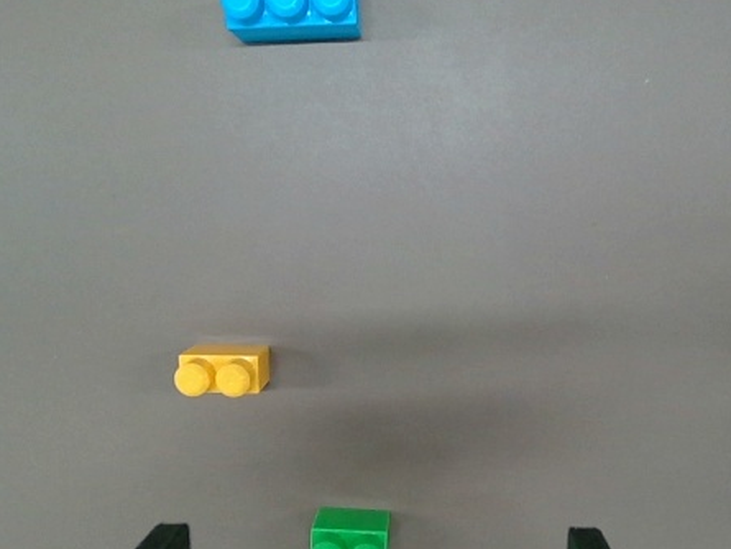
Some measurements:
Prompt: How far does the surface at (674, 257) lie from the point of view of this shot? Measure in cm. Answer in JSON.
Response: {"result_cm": 50.4}

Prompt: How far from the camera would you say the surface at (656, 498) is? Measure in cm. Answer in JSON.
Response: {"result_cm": 53.0}

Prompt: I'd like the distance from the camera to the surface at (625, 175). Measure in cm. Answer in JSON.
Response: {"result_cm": 49.9}

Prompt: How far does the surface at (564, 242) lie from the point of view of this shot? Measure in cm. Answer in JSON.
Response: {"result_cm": 51.0}

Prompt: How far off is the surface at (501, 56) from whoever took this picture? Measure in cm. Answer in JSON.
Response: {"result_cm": 49.7}

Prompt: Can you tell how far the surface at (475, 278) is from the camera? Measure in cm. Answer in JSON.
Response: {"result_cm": 52.0}

